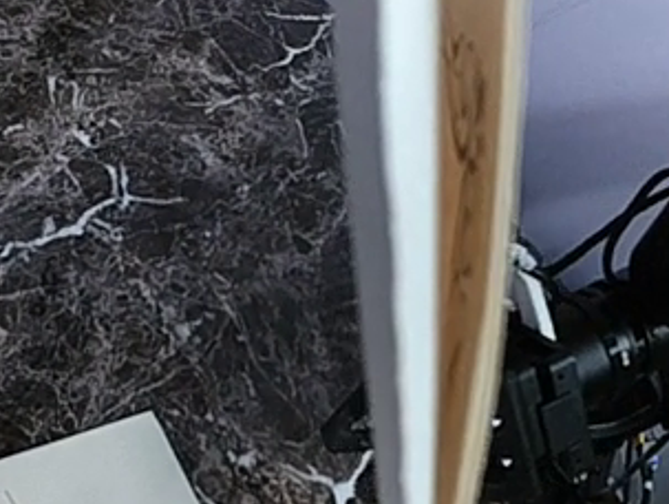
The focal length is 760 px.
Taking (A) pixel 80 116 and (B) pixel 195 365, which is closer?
(B) pixel 195 365

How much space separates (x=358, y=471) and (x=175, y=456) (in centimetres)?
12.4

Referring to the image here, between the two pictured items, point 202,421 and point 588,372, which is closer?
point 588,372

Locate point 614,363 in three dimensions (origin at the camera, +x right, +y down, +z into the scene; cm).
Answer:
(13.4, 5.3, 34.3)

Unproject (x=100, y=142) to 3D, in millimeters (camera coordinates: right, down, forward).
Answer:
(-147, -69, 457)

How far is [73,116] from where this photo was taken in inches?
17.93

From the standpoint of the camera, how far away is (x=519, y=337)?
0.332 meters

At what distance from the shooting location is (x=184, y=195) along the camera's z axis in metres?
0.481

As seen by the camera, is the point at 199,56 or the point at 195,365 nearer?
the point at 195,365

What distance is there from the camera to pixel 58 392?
1.155 ft

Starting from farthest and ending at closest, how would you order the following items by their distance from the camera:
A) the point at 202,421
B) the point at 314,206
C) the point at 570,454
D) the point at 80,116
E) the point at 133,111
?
the point at 314,206, the point at 133,111, the point at 80,116, the point at 202,421, the point at 570,454

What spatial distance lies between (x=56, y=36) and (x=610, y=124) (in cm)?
54.2

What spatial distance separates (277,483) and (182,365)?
83 millimetres

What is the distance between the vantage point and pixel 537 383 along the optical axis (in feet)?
1.026

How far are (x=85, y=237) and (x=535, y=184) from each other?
0.538m

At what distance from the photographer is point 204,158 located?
0.514 m

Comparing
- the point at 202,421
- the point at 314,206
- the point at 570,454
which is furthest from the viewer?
the point at 314,206

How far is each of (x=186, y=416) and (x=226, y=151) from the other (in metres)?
0.210

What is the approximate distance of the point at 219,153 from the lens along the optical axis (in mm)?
526

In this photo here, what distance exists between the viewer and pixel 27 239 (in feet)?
1.272

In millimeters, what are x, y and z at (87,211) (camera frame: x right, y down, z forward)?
(-143, -24, 424)

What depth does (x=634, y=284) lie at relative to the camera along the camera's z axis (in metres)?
0.344

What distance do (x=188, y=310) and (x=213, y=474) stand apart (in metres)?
0.098
